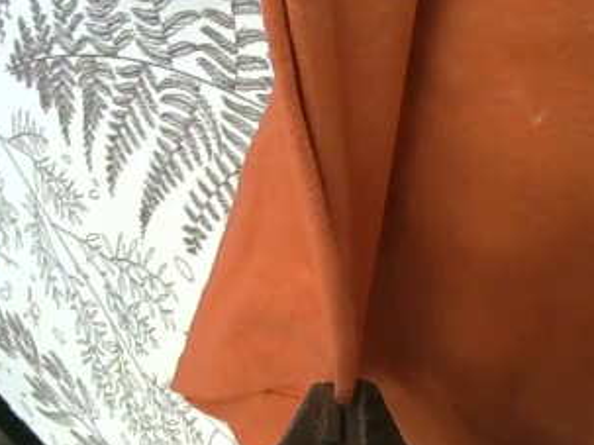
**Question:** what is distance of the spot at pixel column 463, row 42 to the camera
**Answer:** 14.3 centimeters

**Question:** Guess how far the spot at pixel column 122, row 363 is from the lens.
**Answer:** 26.3 centimeters

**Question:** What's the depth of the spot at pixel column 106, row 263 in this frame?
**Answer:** 25.5 centimeters

